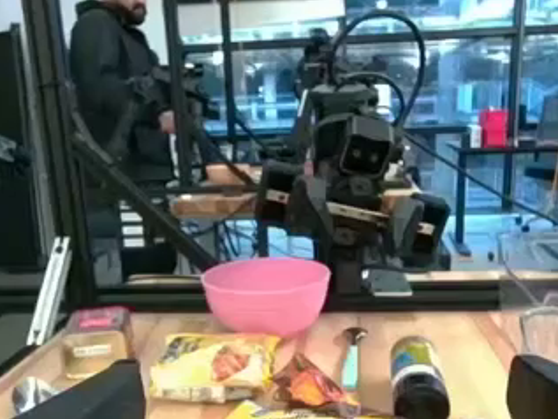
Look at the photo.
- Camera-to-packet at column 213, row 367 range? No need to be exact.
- approx. 519 mm
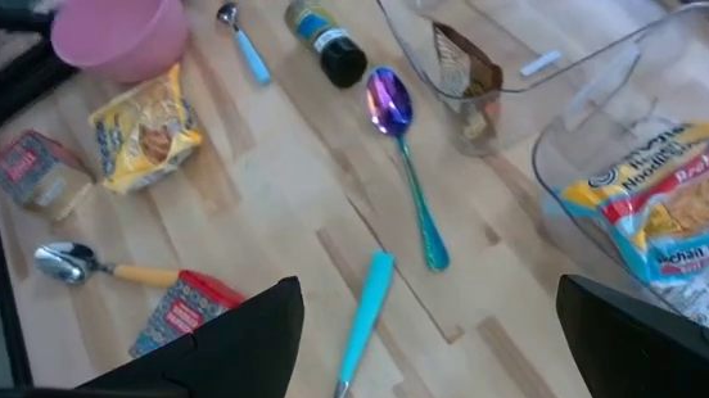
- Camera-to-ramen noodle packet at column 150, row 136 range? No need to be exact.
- approx. 426 mm
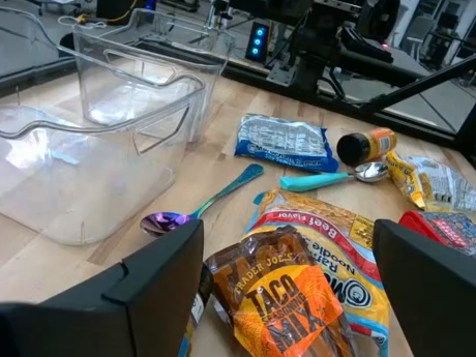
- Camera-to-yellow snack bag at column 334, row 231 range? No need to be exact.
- approx. 279 mm
